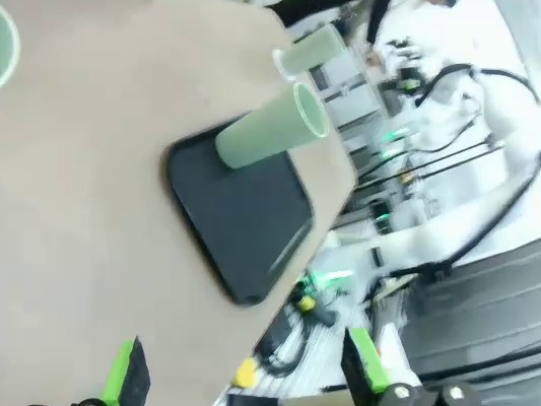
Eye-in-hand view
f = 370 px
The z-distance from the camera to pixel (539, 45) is 285.4 cm.
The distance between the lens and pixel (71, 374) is 27.7 cm.
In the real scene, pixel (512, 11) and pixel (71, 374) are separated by 442.1 cm, point to point.
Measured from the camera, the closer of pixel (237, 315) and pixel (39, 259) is pixel (39, 259).
